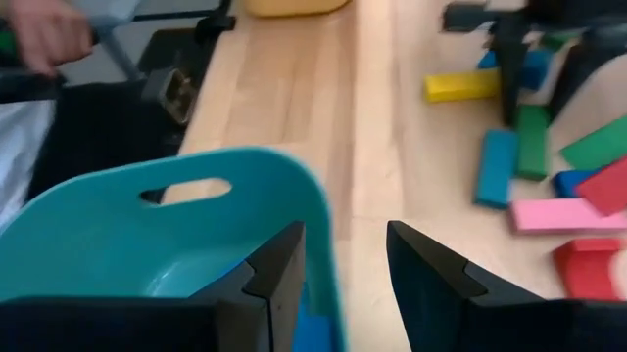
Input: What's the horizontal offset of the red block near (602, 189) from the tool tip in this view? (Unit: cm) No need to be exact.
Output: 21 cm right
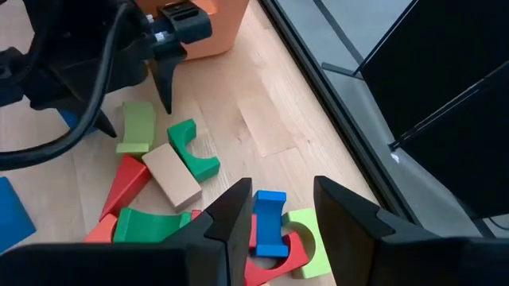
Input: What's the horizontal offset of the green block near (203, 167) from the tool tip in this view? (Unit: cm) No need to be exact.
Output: 6 cm left
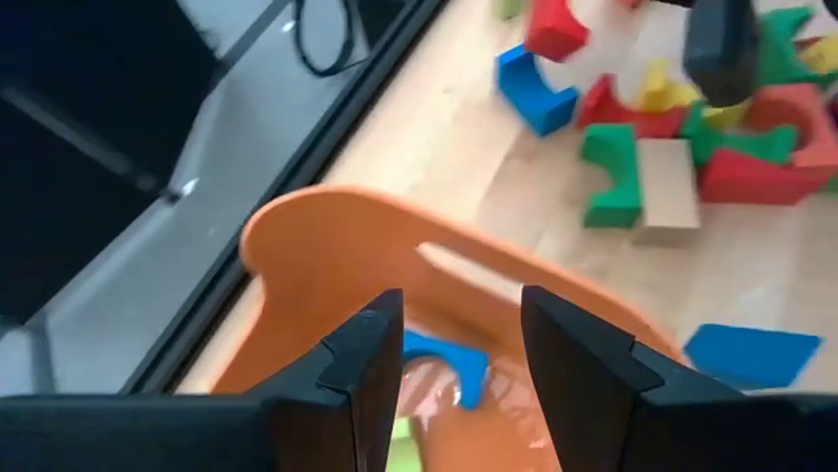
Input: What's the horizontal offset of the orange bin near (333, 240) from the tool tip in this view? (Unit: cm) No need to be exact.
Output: 5 cm left
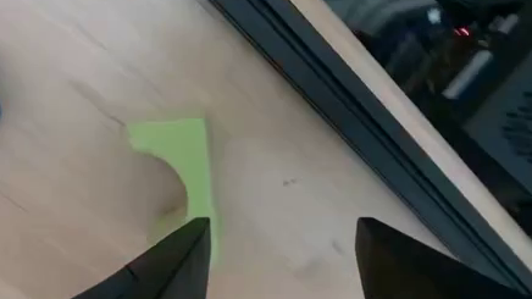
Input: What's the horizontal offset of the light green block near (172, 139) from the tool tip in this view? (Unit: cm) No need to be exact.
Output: 4 cm left
